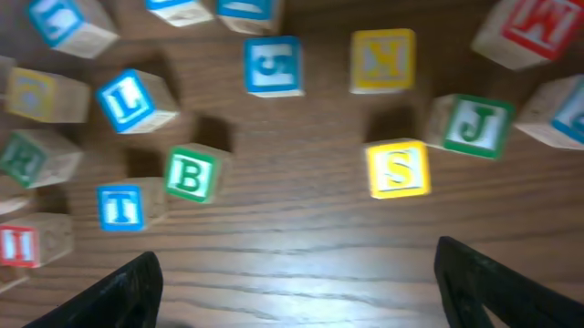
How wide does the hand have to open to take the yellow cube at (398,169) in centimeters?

approx. 3.2 cm

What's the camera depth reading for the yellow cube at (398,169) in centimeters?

approx. 16.3 cm

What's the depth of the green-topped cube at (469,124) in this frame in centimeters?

approx. 15.5 cm

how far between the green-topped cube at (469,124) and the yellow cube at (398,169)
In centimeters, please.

approx. 4.3 cm

